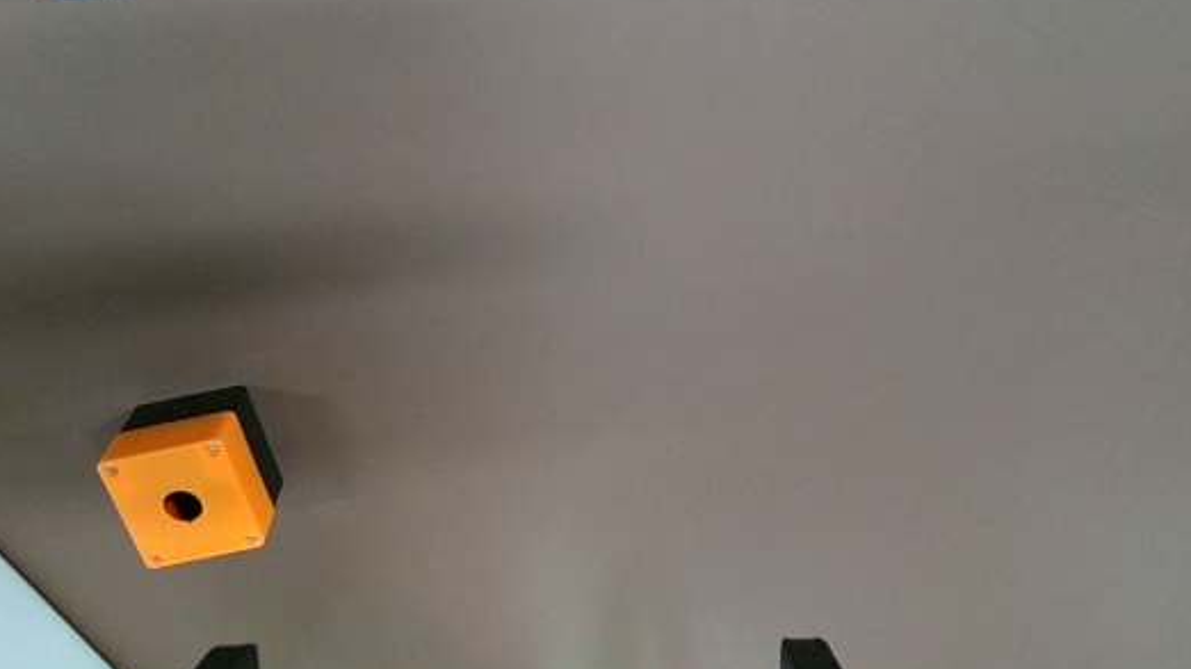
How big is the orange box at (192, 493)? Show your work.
Actual span ≈ 9.9 cm
Endpoints: (173, 400), (206, 558)
Span in pixels = √((206 − 173)² + (558 − 400)²) = 161 px
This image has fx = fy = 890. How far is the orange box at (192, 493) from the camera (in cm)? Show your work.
Depth = focal length × actual span / span in pixels = 890 × 9.9 / 161 = 54.7 cm
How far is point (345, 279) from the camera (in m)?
0.528
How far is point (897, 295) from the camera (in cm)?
57.1
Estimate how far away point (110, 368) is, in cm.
53.7
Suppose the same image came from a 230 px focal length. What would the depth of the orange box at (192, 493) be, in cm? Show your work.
Depth = focal length × actual span / span in pixels = 230 × 9.9 / 161 = 14.1 cm
